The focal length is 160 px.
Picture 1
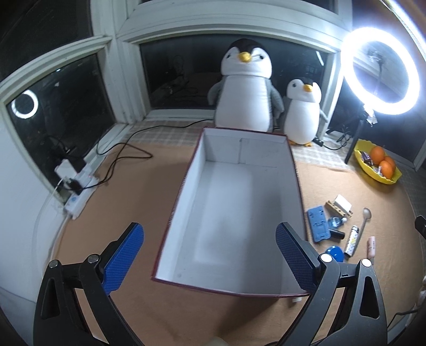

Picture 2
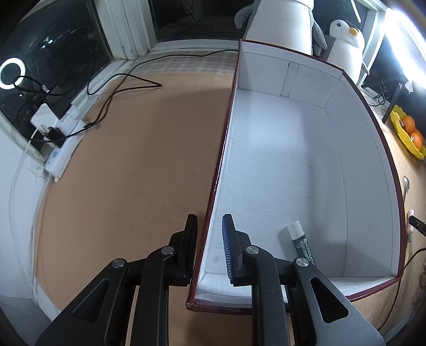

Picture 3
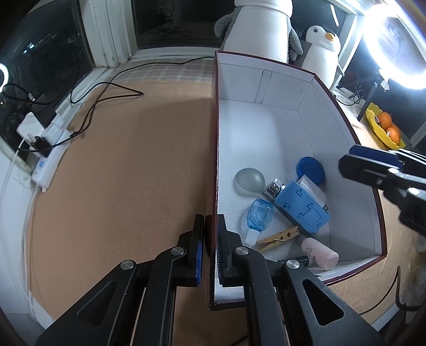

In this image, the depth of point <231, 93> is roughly 27.9 centimetres.
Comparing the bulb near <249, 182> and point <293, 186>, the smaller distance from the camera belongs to point <293, 186>.
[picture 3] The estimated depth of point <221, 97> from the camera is 28.9 centimetres.
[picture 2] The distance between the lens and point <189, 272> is 7.0 centimetres.
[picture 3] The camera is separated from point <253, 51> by 27.1 centimetres.
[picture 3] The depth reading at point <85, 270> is 14.5 centimetres.
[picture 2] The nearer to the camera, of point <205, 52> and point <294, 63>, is point <294, 63>.
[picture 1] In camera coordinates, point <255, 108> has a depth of 38.9 centimetres.
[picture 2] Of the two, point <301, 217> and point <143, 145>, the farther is point <143, 145>.
